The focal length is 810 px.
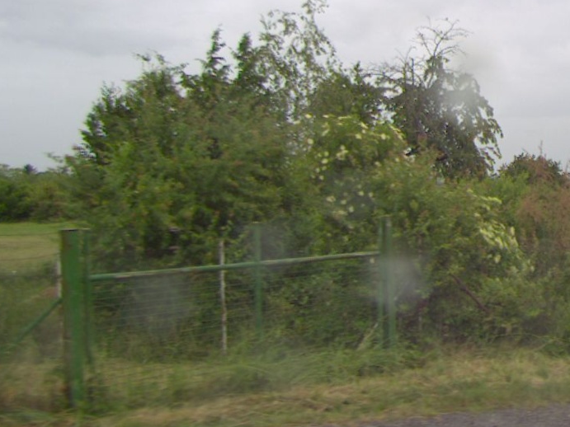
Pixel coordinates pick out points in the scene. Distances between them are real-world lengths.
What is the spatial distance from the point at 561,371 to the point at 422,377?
1.40 m

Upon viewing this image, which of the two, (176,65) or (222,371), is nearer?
(222,371)

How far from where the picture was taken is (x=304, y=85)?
22233 millimetres

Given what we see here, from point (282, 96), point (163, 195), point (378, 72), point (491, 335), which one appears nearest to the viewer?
point (491, 335)

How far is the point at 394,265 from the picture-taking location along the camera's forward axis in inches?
396

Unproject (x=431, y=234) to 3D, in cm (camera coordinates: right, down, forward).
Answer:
(180, 25, 994)

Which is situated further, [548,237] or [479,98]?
[479,98]

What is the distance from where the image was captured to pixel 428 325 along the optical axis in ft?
33.4

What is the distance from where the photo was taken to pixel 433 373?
7999mm

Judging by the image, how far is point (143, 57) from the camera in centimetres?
2244

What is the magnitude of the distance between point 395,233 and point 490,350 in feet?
5.96

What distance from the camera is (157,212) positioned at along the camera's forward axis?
11184 millimetres

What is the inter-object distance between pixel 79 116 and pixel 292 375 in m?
17.4

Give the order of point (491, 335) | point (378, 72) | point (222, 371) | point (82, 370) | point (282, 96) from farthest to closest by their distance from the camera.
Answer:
point (378, 72), point (282, 96), point (491, 335), point (222, 371), point (82, 370)

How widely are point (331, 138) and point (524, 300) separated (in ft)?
22.6

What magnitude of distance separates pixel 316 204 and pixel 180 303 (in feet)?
9.72

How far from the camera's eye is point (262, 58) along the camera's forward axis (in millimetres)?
22273

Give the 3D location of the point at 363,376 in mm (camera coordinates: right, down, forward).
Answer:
(736, 1474, 7690)

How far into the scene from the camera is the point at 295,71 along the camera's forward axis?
74.0 ft

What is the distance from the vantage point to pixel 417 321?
399 inches

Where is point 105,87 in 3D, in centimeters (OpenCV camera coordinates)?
(-467, -328, 2417)

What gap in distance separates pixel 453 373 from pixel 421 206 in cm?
256

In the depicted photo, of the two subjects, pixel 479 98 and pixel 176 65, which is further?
pixel 479 98
